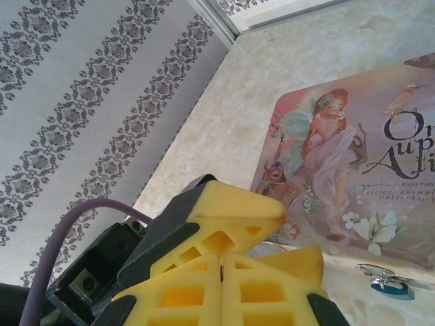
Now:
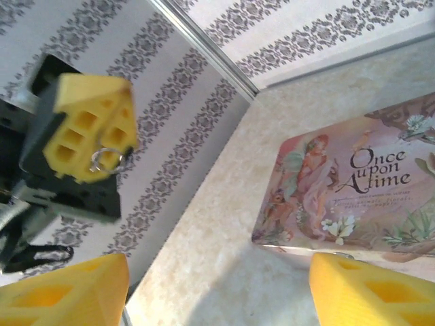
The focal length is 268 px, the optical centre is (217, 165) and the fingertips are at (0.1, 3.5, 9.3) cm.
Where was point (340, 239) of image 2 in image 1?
[376, 246]
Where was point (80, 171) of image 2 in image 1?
out of view
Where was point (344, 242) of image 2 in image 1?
[382, 251]
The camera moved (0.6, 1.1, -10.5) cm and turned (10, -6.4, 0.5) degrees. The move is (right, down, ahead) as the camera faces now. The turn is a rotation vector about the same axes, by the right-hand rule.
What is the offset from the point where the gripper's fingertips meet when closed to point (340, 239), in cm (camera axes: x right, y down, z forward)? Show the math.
In image 1: (376, 246)
Lens distortion: small
With the camera's turn undone = (376, 246) rotated by (-10, 6.4, -0.5) degrees = (435, 308)
Disparity in x = 435 − 340 = 95 px
Pixels from centre = 435 − 217 = 218 px
Depth = (focal length × move right − pixels from centre × move ahead) ÷ disparity = (268 × 0.6 − 218 × (-10.5)) ÷ 95 = (160.8 − (-2289)) ÷ 95 = 2449.8 ÷ 95 = 25.8 cm
Right of the camera ≈ 12.0 cm
Down from the camera ≈ 7.1 cm
Offset = (right, down, depth) − fingertips = (12.0, 7.1, 25.8) − (0.1, 3.5, 9.3) = (11.9, 3.6, 16.5) cm
Between the fingers? no
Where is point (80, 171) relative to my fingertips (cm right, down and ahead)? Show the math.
In image 1: out of view, so can't triangulate
Estimated depth ≈ 15.9 cm
Right of the camera = (x − centre x) × depth ÷ focal length = (80 − 217) × 15.9 ÷ 268 = -8.1 cm
Down from the camera = (y − centre y) × depth ÷ focal length = (171 − 165) × 15.9 ÷ 268 = 0.4 cm
Offset = (right, down, depth) − fingertips = (-8.1, 0.4, 15.9) − (0.1, 3.5, 9.3) = (-8.2, -3.1, 6.6) cm
Between the fingers? no
